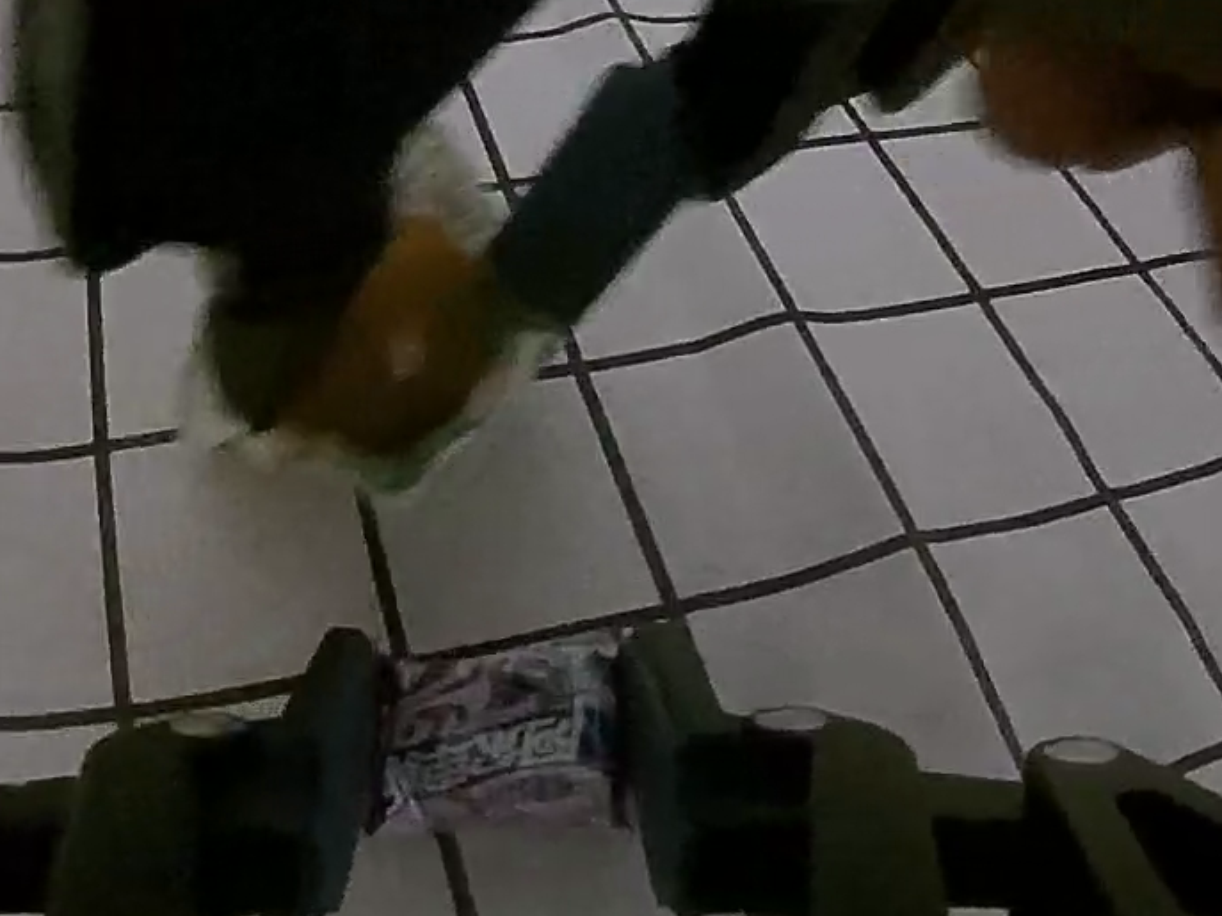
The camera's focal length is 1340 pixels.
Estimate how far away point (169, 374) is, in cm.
21.8
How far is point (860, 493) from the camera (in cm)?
20.5
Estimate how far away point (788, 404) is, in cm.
21.8
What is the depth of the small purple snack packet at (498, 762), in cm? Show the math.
Actual size ≈ 1.8 cm
Endpoints: (494, 655), (501, 821)
Size in the image = √((501 − 494)² + (821 − 655)²) = 166 px
Distance = focal length × actual size / size in the image = 1340 × 1.8 / 166 = 14.5 cm
